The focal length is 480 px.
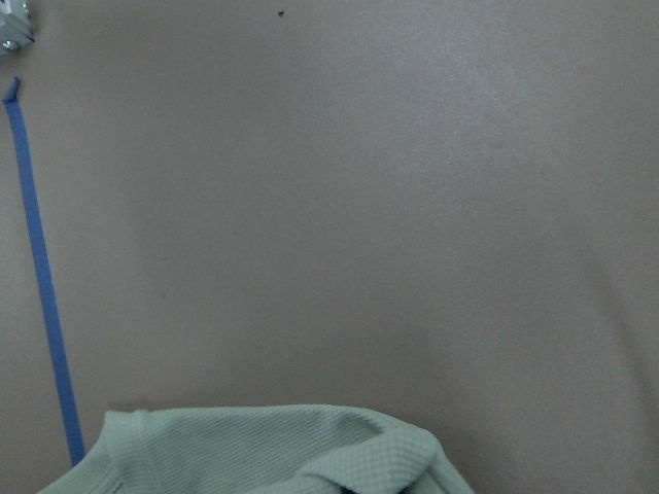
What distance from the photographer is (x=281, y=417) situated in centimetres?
24.5

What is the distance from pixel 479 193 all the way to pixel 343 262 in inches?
3.07

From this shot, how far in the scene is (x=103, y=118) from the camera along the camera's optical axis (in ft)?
0.974

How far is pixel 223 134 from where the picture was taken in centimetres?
27.8

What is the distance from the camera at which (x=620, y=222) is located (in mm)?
226

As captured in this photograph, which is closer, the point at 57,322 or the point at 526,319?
the point at 526,319

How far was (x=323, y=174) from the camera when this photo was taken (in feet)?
0.857

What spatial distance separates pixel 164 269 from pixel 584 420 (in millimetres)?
230

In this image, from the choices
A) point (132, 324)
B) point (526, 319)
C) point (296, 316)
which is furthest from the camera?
point (132, 324)

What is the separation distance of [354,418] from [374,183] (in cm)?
12.1

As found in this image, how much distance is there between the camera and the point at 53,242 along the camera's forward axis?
29.3cm

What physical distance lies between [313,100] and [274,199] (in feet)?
0.197

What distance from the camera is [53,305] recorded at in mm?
287

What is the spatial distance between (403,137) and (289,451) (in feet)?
0.570

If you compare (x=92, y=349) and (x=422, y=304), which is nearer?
(x=422, y=304)

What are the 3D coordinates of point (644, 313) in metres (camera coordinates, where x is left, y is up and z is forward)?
(-0.144, -0.031, 0.219)

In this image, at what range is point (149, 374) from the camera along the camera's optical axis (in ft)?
0.877

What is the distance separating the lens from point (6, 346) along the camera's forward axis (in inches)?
11.40

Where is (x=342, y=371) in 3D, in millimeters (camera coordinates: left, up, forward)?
(-6, -64, 244)

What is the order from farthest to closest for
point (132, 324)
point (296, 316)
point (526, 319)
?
point (132, 324), point (296, 316), point (526, 319)

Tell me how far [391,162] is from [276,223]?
7.1 centimetres

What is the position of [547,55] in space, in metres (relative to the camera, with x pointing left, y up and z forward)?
(-0.111, 0.098, 0.244)
